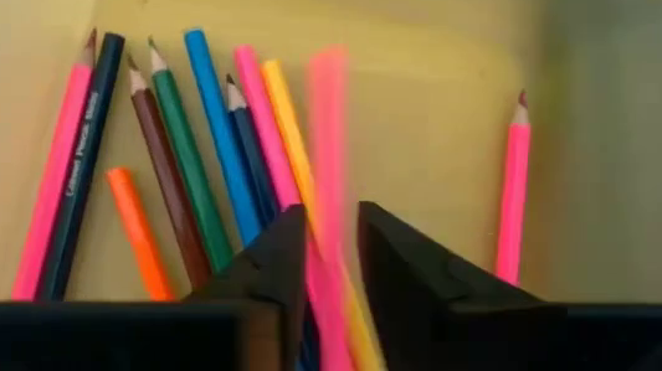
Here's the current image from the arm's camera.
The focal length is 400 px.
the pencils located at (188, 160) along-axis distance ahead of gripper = 2.9 cm
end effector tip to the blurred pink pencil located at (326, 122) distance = 4.5 cm
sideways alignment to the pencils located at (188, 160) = Left 4.5 cm
